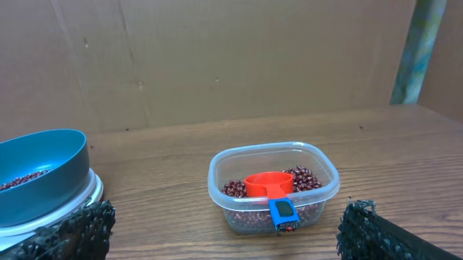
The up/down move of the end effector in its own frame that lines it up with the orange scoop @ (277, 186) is 10.0 centimeters down.
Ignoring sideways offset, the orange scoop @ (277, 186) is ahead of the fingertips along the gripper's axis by 14.5 centimeters.
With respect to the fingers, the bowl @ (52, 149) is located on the left.
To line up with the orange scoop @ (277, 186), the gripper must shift right.
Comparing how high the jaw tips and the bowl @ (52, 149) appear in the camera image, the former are lower.
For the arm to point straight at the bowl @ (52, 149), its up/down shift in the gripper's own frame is 12.6 centimeters down.
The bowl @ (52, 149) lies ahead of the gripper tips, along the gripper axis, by 27.4 centimeters.
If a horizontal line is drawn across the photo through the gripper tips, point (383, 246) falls below it.
